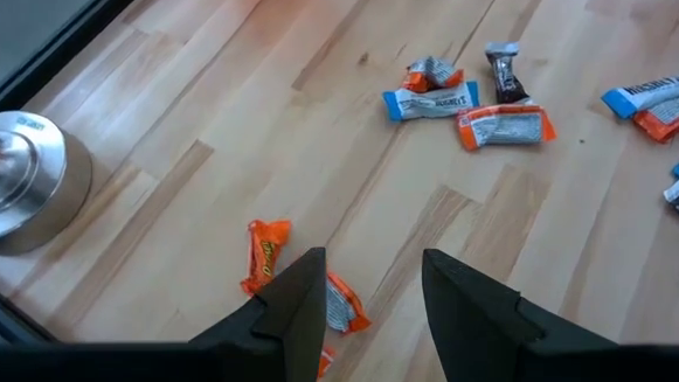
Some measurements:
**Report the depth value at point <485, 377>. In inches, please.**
About 2.7 in

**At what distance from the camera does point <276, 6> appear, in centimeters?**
About 42.8 cm

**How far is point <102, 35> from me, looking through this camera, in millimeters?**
About 423 mm

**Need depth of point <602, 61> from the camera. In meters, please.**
About 0.380 m

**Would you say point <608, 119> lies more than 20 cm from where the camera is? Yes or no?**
Yes

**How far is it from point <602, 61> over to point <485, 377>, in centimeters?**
About 42.6 cm

